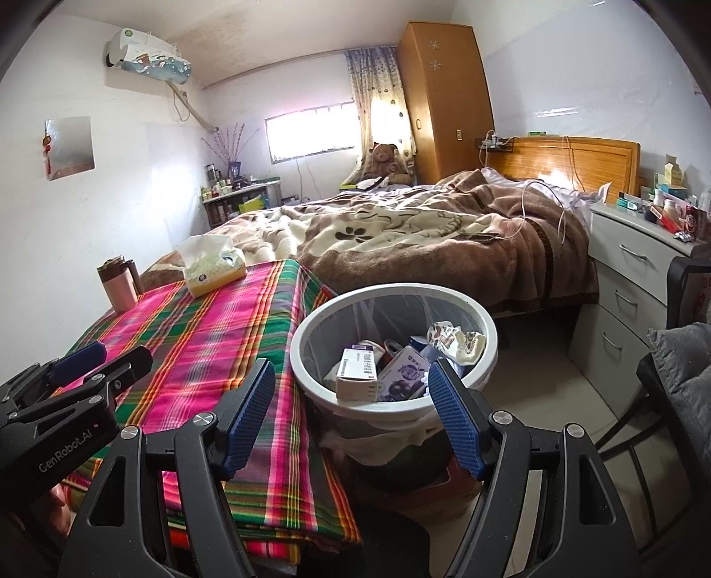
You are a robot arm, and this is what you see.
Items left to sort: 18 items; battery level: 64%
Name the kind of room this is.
A bedroom
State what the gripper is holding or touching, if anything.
The gripper's jaws are open and it isn't holding anything.
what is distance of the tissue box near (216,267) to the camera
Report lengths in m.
0.52 meters
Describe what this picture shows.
An open gripper faces a round bin with discarded boxes and wrappers in it, beside a table with a plaid cloth and a bed with a brown patterned blanket.
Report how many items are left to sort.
18 items
